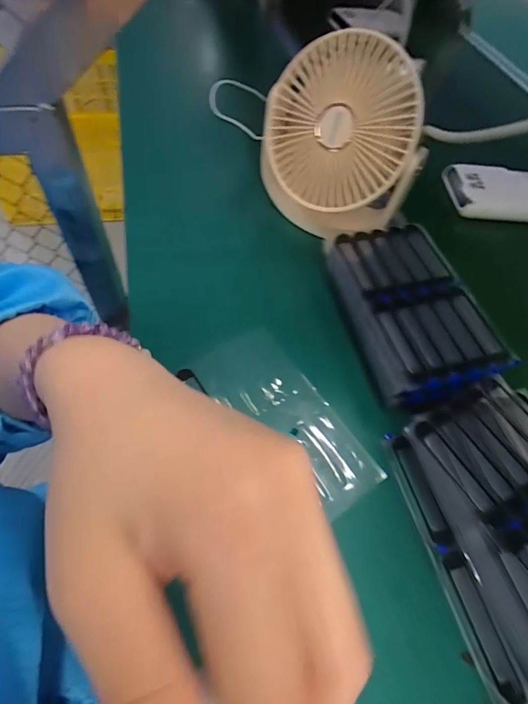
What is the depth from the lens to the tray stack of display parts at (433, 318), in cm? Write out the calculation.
Edges: (343, 234), (428, 408)
Actual span across the line of sight ≈ 17.9 cm
Span in the image = √((428 − 343)² + (408 − 234)²) = 194 px
Focal length ≈ 370 px
Depth = focal length × actual span ÷ span in the image = 370 × 17.9 ÷ 194 = 34.1 cm
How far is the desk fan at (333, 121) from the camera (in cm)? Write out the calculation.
Edges: (343, 29), (343, 233)
Actual span across the line of sight ≈ 20.7 cm
Span in the image = 233 − 29 = 204 px
Depth = focal length × actual span ÷ span in the image = 370 × 20.7 ÷ 204 = 37.5 cm
